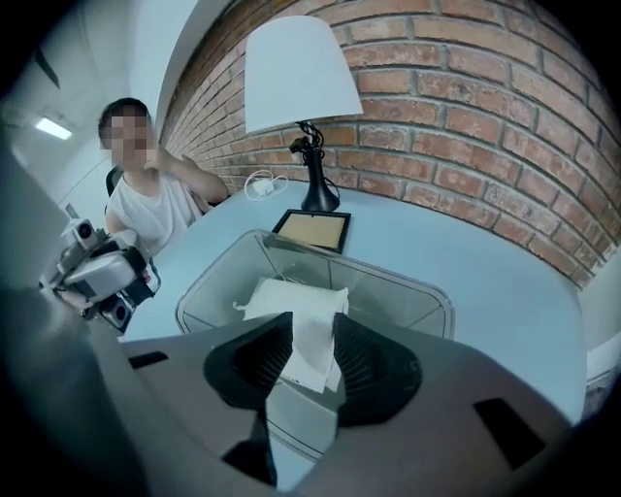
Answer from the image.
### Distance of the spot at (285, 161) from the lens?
approx. 47.5 cm

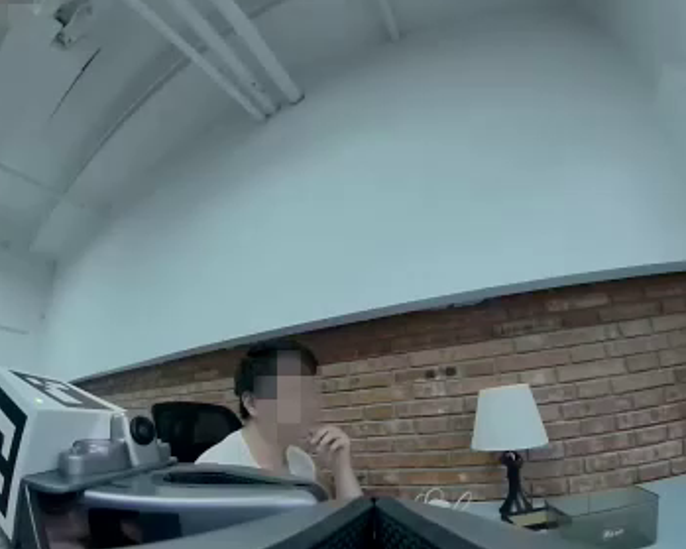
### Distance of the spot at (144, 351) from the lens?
approx. 156.8 cm

